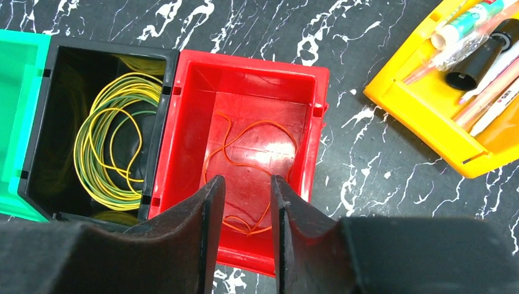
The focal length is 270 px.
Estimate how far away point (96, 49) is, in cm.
22.3
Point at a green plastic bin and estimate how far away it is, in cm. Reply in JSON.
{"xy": [24, 46], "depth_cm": 24.4}
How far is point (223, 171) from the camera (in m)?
0.28
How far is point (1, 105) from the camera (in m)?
0.30
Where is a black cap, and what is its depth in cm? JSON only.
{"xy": [464, 76], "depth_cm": 25.3}
